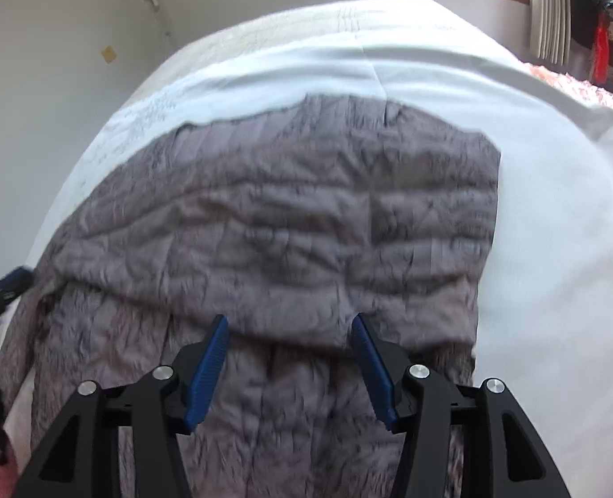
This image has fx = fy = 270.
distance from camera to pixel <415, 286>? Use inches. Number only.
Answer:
5.1
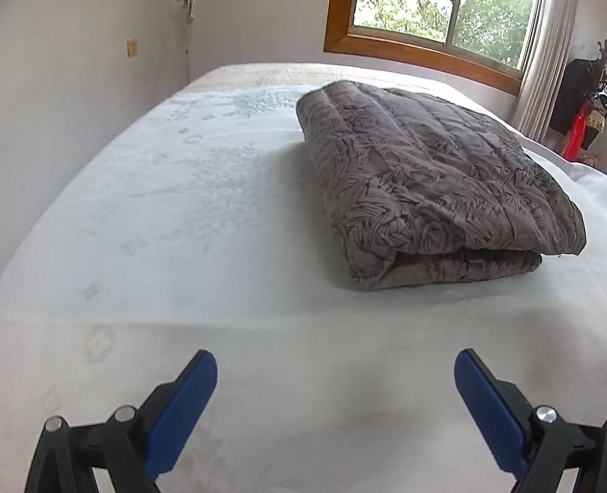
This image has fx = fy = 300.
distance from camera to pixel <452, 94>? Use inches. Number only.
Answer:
33.8
